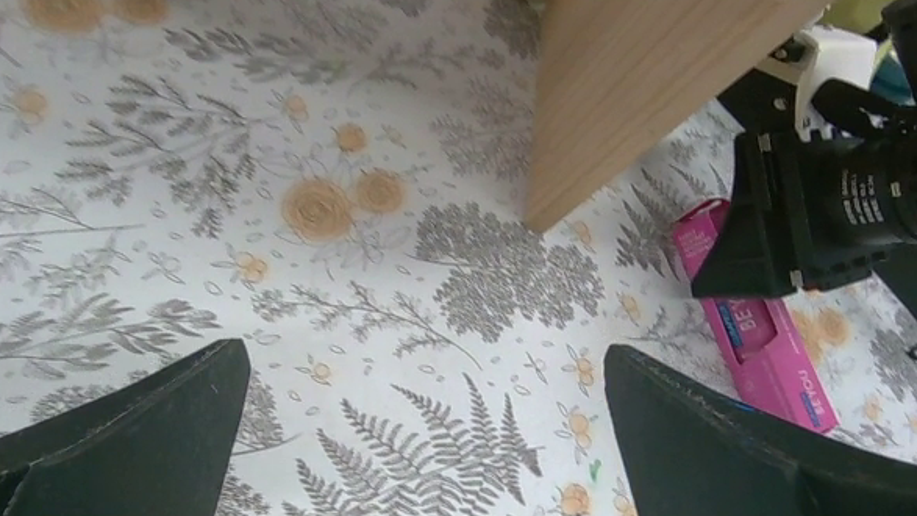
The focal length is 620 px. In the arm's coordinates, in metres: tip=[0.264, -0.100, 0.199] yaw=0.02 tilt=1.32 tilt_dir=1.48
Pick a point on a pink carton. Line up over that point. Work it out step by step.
Pink carton: at (760, 340)
Spot straight below the gripper: (292, 455)
Offset right in the image ~ 0.296 m
Offset up in the image ~ 0.086 m
Image right, in the arm's axes = (cos(yaw), sin(yaw)) = (cos(0.02), sin(0.02)) = (1.000, 0.020)
Image up, in the arm's axes = (-sin(yaw), cos(yaw)) = (-0.020, 1.000)
Move = offset right * image right + offset up * image up = 0.296 * (1.000, 0.020) + 0.086 * (-0.020, 1.000) = (0.294, 0.092) m
Goal = tip + move = (0.264, -0.100) + (0.294, 0.092) = (0.558, -0.008) m
Distance to move = sqrt(0.294**2 + 0.092**2) = 0.308 m
Already lined up (within 0.02 m)? 0.308 >= 0.02, so no
